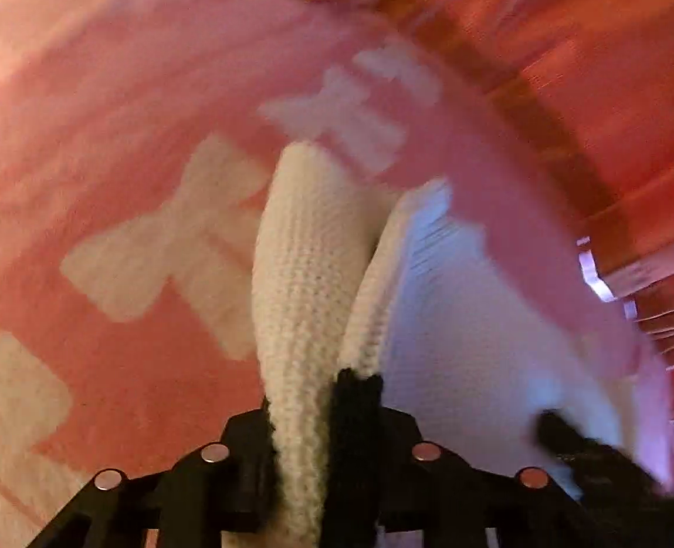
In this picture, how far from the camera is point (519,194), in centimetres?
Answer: 34.9 cm
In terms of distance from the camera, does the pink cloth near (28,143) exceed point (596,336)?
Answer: nope
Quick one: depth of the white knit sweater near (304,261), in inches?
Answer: 5.0 in
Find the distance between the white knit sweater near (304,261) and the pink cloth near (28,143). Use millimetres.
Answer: 162 mm
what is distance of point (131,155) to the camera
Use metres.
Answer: 0.157 m
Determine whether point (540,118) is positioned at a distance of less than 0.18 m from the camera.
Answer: nope
